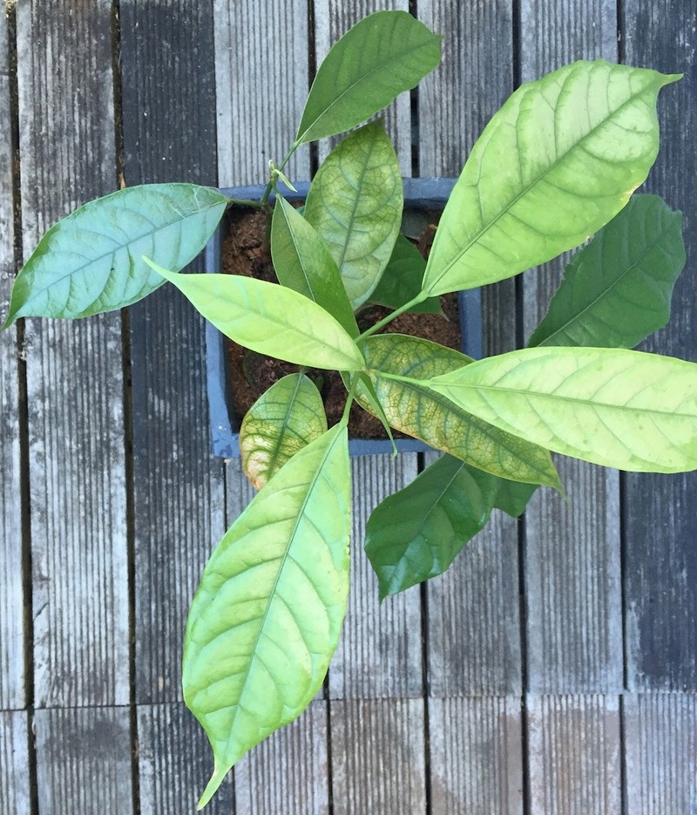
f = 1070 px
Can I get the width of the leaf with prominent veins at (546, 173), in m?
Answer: Roughly 0.093 metres.
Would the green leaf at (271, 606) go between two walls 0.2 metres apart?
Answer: Yes
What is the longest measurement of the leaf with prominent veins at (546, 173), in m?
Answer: About 0.193 metres.
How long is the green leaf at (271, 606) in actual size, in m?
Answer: Around 0.241 metres, longest side.
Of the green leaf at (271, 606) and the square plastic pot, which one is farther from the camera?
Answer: The farther one is the square plastic pot.
